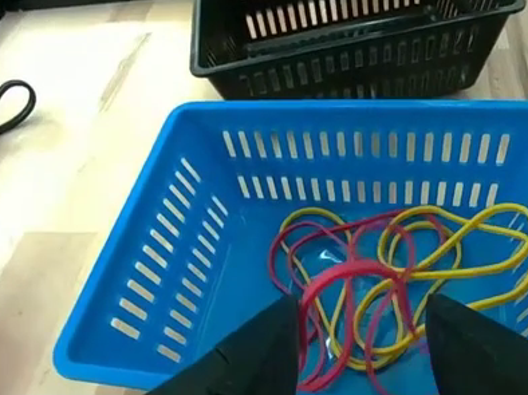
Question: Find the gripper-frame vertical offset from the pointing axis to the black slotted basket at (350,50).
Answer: up: 6.7 cm

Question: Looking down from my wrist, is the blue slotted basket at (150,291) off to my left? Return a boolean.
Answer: true

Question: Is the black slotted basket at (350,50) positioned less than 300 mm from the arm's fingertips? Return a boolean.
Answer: true

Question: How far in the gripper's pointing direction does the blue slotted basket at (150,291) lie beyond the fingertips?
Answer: around 4.3 cm

